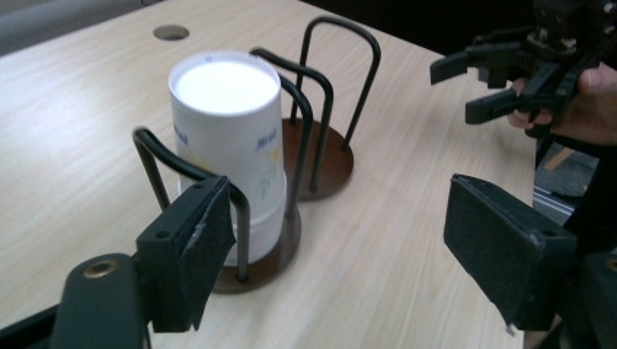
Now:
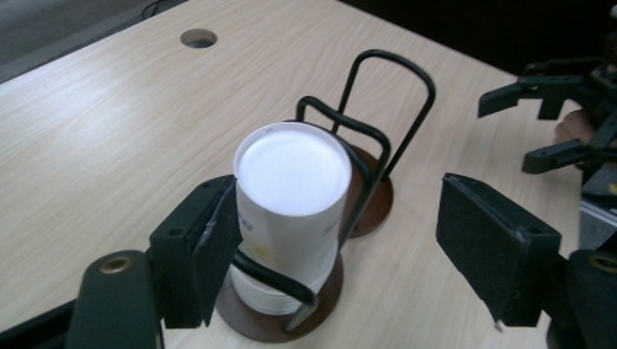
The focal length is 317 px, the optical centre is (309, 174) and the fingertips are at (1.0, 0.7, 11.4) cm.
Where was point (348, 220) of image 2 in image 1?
[299, 169]
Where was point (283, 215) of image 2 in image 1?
[211, 116]
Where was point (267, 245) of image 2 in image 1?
[202, 156]
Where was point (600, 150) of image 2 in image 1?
[531, 97]
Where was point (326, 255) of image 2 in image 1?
[268, 181]
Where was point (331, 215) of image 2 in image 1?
[262, 122]
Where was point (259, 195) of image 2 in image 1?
[191, 102]
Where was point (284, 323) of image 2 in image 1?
[237, 272]
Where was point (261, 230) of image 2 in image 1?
[196, 140]
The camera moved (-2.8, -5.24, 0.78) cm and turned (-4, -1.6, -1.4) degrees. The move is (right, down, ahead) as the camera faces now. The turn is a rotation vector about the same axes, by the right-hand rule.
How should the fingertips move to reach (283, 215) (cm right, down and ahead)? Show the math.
In image 1: (211, 116)
Lens distortion: small
Without the rotation = (211, 116) rotated by (4, 1.6, 1.4) degrees = (221, 91)
Disparity in y = 91 - 215 = -124 px
Pixels from centre = 91 - 174 = -83 px
Depth = (focal length * move down - pixels from centre * move ahead) / disparity = (317 * (-5.24) - (-83) * 0.78) / (-124) = (-1661.08 - (-64.74)) / (-124) = -1596.34 / (-124) = 12.9 cm
Right of the camera = (x - centre x) * depth / focal length = (283 - 309) * 12.9 / 317 = -1.1 cm
Down from the camera = (y - centre y) * depth / focal length = (215 - 174) * 12.9 / 317 = 1.7 cm
From the fingertips = (right, down, depth) - fingertips = (-1.1, 1.7, 12.9) - (1.0, 0.7, 11.4) = (-2.1, 1.0, 1.5) cm
Between the fingers? maybe
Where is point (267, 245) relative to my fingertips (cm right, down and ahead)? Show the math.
In image 1: (202, 156)
Lens distortion: small
Without the rotation = (202, 156) rotated by (4, 1.6, 1.4) degrees = (212, 131)
Disparity in y = 131 - 245 = -114 px
Pixels from centre = 131 - 174 = -43 px
Depth = (focal length * move down - pixels from centre * move ahead) / disparity = (317 * (-5.24) - (-43) * 0.78) / (-114) = (-1661.08 - (-33.54)) / (-114) = -1627.54 / (-114) = 14.3 cm
Right of the camera = (x - centre x) * depth / focal length = (267 - 309) * 14.3 / 317 = -1.9 cm
Down from the camera = (y - centre y) * depth / focal length = (245 - 174) * 14.3 / 317 = 3.2 cm
From the fingertips = (right, down, depth) - fingertips = (-1.9, 3.2, 14.3) - (1.0, 0.7, 11.4) = (-2.9, 2.5, 2.9) cm
Between the fingers? no
